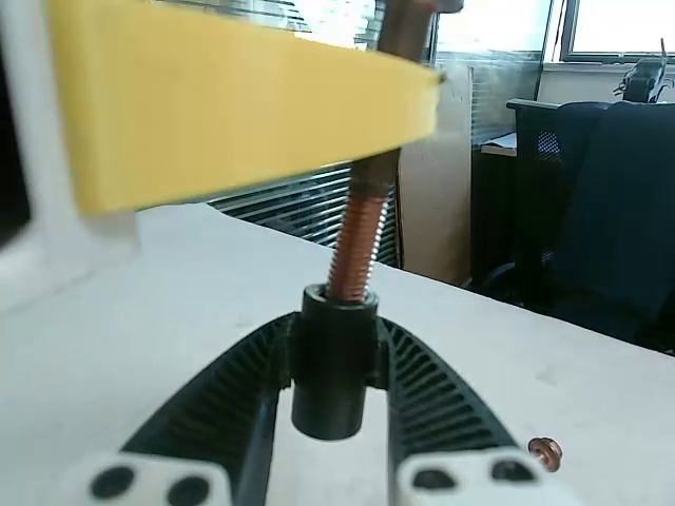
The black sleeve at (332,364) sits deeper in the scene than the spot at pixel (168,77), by 67 mm.
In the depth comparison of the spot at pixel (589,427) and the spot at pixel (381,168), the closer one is the spot at pixel (381,168).
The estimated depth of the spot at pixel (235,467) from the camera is 78 mm.
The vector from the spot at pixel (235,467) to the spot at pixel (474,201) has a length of 1595 mm.
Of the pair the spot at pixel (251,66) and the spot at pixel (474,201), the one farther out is the spot at pixel (474,201).
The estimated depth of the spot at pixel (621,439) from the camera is 311 mm.
